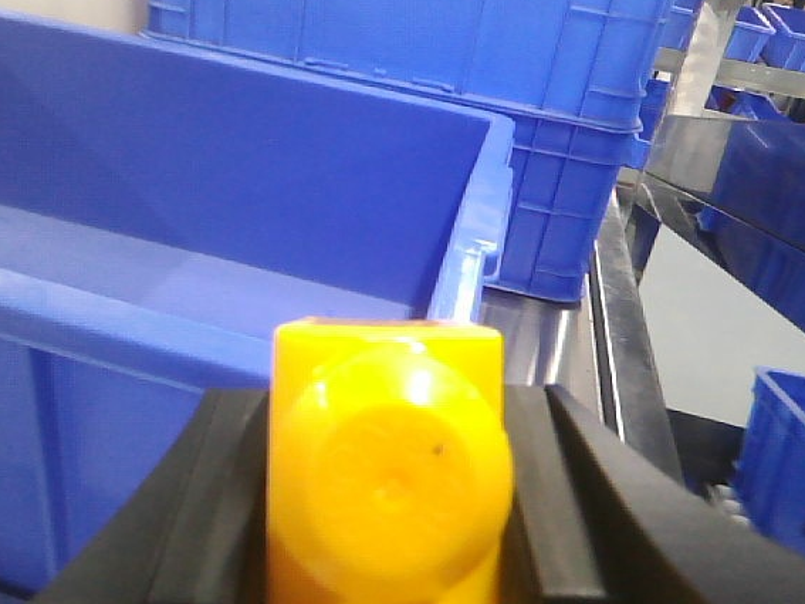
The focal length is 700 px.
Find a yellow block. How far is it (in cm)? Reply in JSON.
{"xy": [391, 465], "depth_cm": 7.8}
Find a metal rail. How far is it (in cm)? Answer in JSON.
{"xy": [623, 346], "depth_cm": 54.5}
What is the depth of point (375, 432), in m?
0.077
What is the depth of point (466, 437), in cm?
7.9
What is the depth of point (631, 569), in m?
0.074
